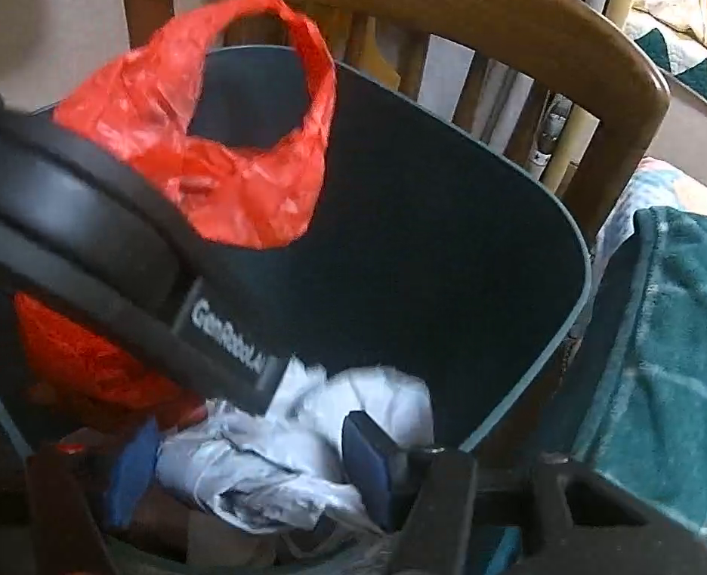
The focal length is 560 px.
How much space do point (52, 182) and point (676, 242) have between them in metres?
0.545

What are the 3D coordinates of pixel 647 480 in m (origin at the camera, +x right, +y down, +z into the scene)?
(0.205, 0.127, 0.332)

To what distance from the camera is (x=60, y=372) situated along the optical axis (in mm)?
151

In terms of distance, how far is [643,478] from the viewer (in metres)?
0.335

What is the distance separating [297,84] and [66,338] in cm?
19.9

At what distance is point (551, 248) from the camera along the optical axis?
0.761ft

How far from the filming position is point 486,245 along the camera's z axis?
0.886ft

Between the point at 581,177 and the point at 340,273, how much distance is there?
0.209 m

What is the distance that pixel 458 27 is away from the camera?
39.7 centimetres

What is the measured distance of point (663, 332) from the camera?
412 millimetres

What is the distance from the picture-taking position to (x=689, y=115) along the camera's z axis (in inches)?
45.86

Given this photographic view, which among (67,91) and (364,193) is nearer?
(364,193)

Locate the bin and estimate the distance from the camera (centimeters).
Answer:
[455, 231], 28.3 centimeters

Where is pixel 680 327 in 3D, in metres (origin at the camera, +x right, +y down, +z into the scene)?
(0.269, 0.030, 0.406)

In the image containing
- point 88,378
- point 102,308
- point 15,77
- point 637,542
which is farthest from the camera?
point 15,77

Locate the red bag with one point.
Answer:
(220, 141)

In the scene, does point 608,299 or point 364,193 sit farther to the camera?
point 608,299

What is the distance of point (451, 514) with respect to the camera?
0.076 m
